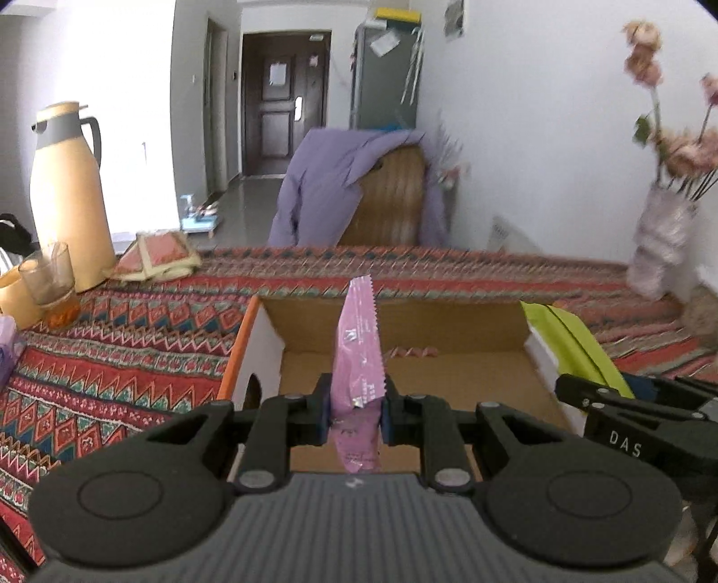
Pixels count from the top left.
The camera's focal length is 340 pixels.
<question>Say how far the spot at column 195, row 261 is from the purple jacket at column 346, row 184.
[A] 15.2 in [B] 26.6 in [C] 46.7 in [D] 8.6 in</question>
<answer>[B]</answer>
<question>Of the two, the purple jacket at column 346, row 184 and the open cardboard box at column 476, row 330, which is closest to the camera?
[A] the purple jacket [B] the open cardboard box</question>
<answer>[B]</answer>
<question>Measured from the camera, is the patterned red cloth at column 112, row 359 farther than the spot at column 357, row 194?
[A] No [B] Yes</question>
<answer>[A]</answer>
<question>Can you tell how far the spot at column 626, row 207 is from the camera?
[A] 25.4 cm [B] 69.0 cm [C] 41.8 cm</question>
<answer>[B]</answer>
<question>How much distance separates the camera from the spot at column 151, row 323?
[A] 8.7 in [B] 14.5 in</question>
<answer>[B]</answer>
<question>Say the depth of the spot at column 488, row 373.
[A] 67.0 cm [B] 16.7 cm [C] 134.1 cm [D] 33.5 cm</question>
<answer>[D]</answer>
